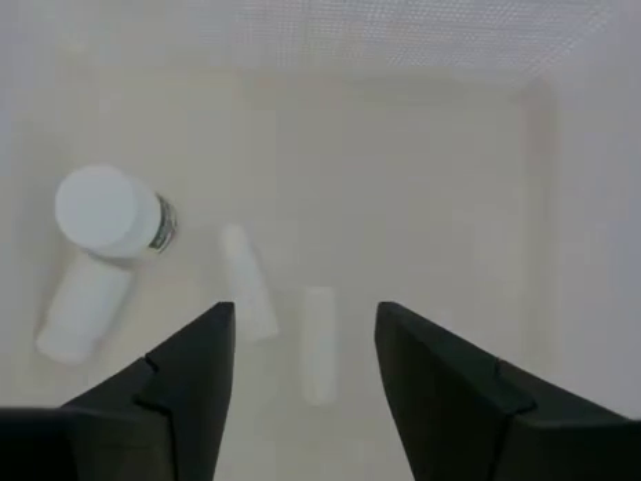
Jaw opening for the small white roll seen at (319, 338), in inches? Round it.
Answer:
around 1 inch
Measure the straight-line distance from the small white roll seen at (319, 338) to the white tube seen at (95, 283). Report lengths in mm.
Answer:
around 160 millimeters
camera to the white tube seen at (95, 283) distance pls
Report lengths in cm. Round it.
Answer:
around 31 centimeters
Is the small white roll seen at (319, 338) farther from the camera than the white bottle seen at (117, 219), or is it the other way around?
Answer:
the small white roll
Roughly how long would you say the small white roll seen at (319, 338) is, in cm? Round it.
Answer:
around 8 centimeters
